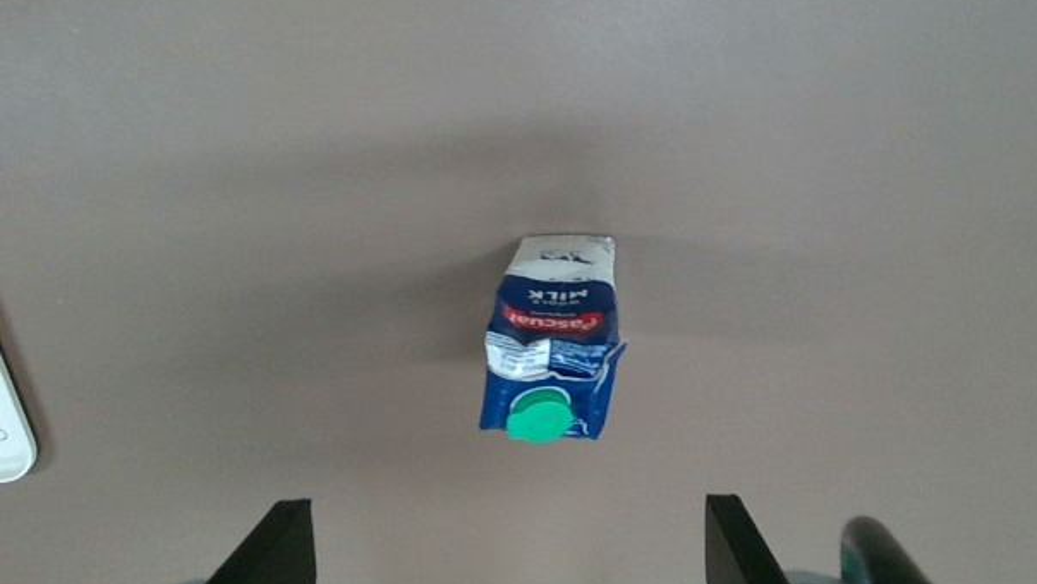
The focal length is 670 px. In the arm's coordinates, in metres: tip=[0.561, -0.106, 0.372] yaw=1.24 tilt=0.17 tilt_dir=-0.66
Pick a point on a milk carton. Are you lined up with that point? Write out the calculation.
Milk carton: at (553, 340)
Spot straight below the gripper: (560, 212)
Gap right in the image ≈ 0.003 m
Gap up in the image ≈ -0.028 m
Image right, in the arm's axes = (cos(yaw), sin(yaw)) = (cos(1.24), sin(1.24)) = (0.325, 0.946)
Image up, in the arm's axes = (-sin(yaw), cos(yaw)) = (-0.946, 0.325)
Move = gap right × image right + gap up × image up = 0.003 × (0.325, 0.946) + (-0.028) × (-0.946, 0.325) = (0.027, -0.006) m
Goal = tip + move = (0.561, -0.106) + (0.027, -0.006) = (0.588, -0.112) m
Length of the move = √(0.027² + (-0.006)²) = 0.028 m
Lined up (within 0.02 m)? 0.028 ≥ 0.02, so no
